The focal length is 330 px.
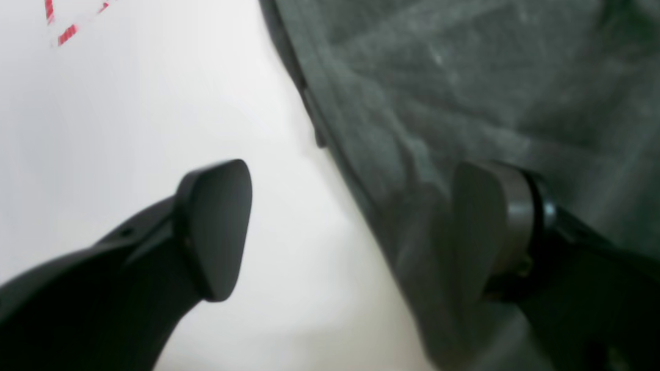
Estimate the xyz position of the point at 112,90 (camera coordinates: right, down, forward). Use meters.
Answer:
(-0.141, -0.062, 0.232)

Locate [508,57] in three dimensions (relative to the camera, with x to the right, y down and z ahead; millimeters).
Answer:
(69, -49, 123)

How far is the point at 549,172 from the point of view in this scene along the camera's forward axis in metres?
0.116

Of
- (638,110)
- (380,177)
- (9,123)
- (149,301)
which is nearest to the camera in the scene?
(149,301)

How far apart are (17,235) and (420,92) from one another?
0.344 m

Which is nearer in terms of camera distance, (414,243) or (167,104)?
(414,243)

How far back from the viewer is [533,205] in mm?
67

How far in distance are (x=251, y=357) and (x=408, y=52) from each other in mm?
170

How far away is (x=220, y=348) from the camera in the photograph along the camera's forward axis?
0.187 meters

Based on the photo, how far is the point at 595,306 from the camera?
0.187 feet

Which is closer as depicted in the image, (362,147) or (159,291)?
(159,291)

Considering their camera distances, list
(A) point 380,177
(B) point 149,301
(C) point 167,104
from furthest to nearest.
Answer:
(C) point 167,104 → (A) point 380,177 → (B) point 149,301

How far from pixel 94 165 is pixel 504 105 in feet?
0.837

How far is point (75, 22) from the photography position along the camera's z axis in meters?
0.252

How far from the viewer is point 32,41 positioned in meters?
0.281

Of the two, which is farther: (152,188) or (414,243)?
(152,188)

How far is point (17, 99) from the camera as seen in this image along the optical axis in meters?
0.293

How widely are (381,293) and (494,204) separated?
0.279 ft

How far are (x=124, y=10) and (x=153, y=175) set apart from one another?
0.108 m

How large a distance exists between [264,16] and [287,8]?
0.053 ft

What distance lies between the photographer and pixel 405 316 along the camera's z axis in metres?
0.139

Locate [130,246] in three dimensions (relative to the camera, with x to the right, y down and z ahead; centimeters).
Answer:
(-3.8, 1.2, 6.7)

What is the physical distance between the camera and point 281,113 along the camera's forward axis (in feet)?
0.559
